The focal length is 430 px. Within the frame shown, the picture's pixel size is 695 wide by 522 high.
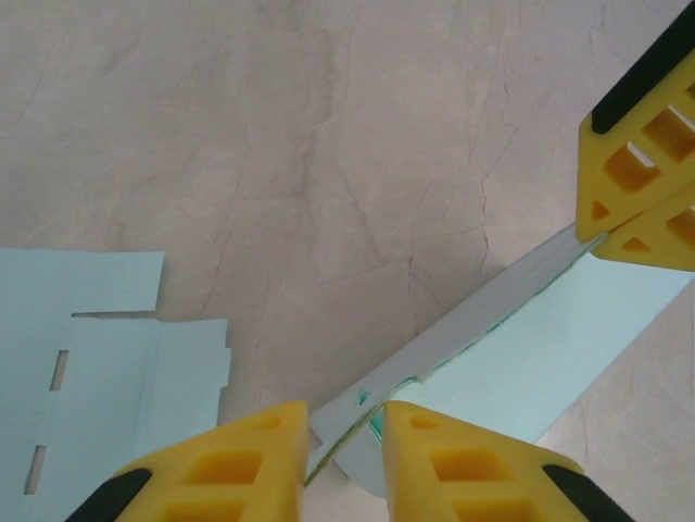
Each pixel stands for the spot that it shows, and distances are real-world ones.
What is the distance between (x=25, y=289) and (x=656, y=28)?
537 mm

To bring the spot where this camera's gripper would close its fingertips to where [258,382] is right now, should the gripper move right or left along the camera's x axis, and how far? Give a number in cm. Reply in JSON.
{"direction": "left", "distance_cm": 4.4}

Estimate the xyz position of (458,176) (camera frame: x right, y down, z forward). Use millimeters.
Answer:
(81, -59, 294)

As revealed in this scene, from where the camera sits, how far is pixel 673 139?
0.090 metres

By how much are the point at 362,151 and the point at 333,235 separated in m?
0.068

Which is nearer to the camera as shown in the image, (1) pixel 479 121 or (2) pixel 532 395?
(2) pixel 532 395

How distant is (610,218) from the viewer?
0.106m

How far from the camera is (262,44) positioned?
0.320 metres

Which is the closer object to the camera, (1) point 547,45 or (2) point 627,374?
(2) point 627,374

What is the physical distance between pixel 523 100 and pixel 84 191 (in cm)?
31.9

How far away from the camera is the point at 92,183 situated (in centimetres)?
25.8

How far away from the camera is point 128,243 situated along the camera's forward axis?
0.246 metres

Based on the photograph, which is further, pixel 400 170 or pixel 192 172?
pixel 400 170

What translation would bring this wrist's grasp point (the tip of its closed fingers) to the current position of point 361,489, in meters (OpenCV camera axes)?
(0.009, 0.078, 0.118)

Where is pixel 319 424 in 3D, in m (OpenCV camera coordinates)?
(-0.011, 0.082, 0.214)

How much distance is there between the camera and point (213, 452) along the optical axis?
0.070 metres

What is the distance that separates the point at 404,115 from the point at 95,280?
229 millimetres

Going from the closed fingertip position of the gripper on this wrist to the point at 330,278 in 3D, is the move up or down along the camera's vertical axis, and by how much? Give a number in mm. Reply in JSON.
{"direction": "up", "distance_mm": 25}

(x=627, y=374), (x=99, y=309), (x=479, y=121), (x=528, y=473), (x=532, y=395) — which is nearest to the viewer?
(x=528, y=473)

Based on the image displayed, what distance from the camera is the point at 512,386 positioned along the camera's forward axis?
5.18 inches

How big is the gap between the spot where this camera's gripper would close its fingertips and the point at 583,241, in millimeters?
81

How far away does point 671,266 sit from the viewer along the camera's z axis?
0.335 ft

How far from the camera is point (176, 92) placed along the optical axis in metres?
0.292

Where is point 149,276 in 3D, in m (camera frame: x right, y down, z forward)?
(-0.107, 0.008, 0.236)

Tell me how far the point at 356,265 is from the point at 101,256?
0.146 m

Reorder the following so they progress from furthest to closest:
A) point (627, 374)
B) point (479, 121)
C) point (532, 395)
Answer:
point (479, 121) > point (627, 374) > point (532, 395)

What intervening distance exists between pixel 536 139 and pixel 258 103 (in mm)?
206
